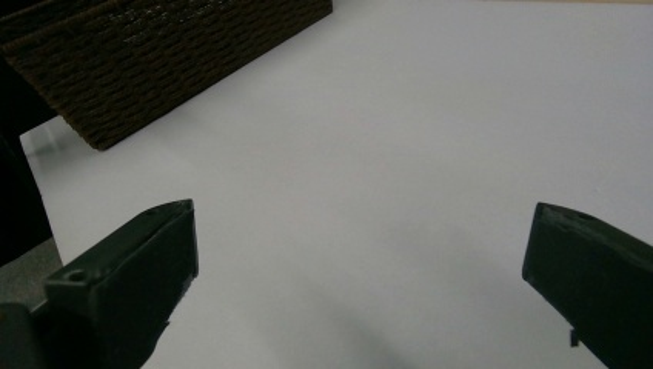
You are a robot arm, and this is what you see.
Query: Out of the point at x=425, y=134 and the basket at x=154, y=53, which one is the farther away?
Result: The basket at x=154, y=53 lies farther out.
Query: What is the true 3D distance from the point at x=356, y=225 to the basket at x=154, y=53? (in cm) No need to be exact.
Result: 31 cm
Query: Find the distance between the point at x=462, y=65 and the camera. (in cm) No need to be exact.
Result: The depth is 31 cm.
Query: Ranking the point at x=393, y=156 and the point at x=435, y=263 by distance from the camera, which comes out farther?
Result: That's the point at x=393, y=156.
